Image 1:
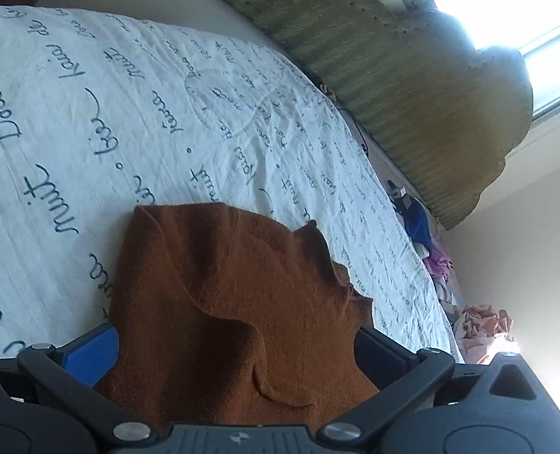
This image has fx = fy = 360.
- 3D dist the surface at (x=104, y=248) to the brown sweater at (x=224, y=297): 9 cm.
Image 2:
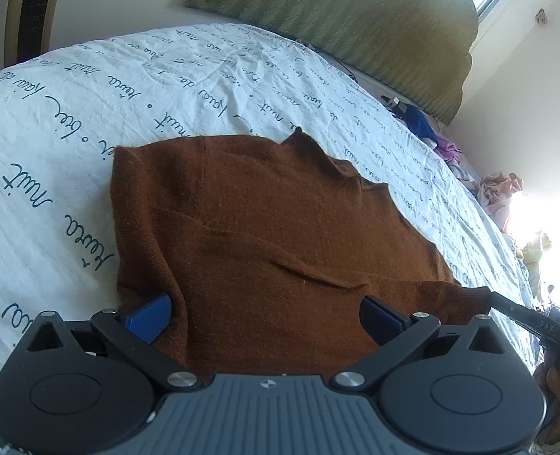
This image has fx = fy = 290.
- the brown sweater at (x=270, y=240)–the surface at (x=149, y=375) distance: 16 cm.
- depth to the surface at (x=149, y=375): 6 cm.
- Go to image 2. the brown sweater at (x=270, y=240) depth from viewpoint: 21 cm.
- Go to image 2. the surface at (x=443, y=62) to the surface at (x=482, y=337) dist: 178 cm.
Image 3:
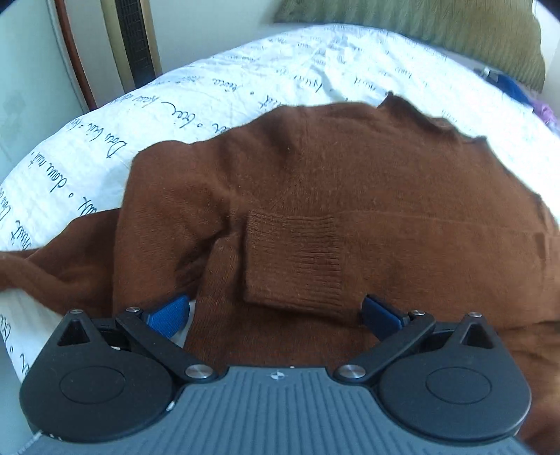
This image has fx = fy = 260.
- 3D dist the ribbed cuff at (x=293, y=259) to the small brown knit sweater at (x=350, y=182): 9 cm.
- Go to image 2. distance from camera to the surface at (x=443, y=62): 126 cm.
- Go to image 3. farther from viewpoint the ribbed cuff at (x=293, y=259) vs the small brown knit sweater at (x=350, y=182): The small brown knit sweater.
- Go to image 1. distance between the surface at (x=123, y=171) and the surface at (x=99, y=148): 2 cm.
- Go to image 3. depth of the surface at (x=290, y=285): 16 cm.
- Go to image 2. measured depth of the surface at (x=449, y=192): 60 cm.
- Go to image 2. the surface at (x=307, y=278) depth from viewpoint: 21 cm.
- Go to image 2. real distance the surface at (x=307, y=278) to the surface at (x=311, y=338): 5 cm.
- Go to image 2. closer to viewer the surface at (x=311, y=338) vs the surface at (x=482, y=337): The surface at (x=482, y=337).
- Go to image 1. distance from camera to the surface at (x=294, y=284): 34 cm.
